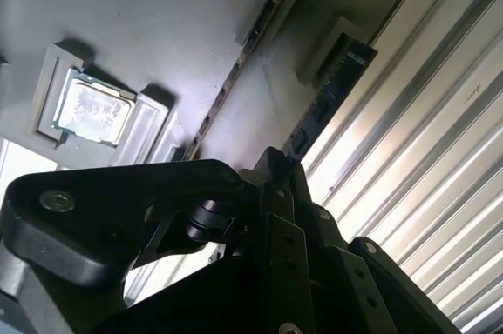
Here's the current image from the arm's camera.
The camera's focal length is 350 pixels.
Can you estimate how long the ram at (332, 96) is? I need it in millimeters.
55 millimeters
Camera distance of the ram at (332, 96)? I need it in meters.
0.137 meters
